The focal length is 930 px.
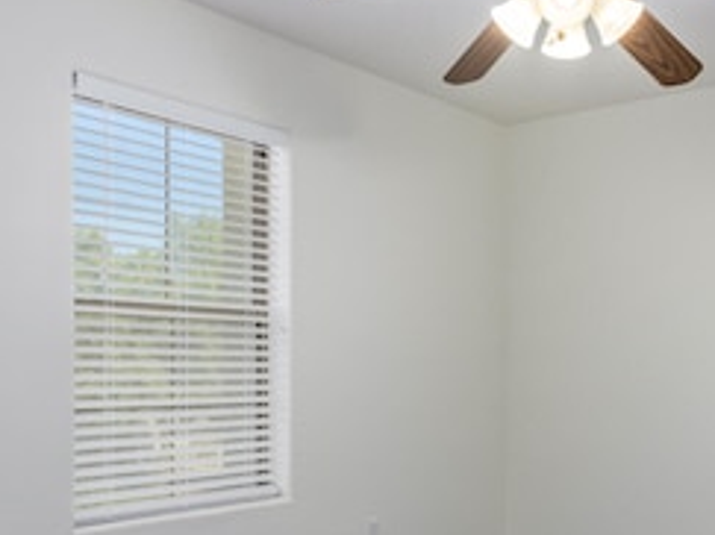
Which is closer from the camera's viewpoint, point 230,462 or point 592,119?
point 230,462

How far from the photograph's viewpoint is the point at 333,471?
417cm

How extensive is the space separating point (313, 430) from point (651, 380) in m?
1.72

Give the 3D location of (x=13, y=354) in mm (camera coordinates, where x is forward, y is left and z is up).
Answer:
(3206, 1077, -291)

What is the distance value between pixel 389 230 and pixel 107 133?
1.44 meters

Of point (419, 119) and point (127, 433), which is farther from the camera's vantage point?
point (419, 119)

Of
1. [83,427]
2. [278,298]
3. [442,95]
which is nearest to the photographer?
[83,427]

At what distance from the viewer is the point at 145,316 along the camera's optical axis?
11.9 ft

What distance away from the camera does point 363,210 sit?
4416 mm

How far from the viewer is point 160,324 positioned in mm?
3670

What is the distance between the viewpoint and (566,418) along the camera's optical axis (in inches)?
191

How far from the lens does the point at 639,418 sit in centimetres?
455

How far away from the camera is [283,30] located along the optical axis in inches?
159

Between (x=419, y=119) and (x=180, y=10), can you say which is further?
(x=419, y=119)

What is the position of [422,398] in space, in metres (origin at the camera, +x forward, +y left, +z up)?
(4.63, -0.33, -0.66)

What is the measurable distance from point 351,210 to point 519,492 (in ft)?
6.19

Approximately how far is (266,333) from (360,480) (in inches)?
33.1

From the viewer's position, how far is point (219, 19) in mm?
3898

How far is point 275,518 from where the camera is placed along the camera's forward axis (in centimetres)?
391

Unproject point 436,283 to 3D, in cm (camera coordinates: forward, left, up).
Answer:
(477, -42, -9)

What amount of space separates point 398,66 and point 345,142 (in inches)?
16.8

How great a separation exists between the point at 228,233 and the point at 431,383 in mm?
1365

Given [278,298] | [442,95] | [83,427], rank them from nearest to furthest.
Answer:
[83,427], [278,298], [442,95]
